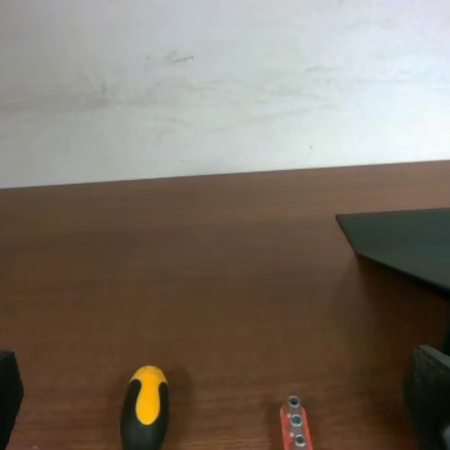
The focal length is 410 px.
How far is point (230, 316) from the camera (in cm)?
35.3
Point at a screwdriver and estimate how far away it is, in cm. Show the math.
Pixel: (145, 410)
Edge pixels: (123, 407), (168, 407)
Apparent size = 168 − 123 = 45 px
True size ≈ 2.8 cm
Depth = focal length × true size / apparent size = 410 × 2.8 / 45 = 25.5 cm
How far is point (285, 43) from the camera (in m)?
0.534
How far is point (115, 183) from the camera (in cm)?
61.2
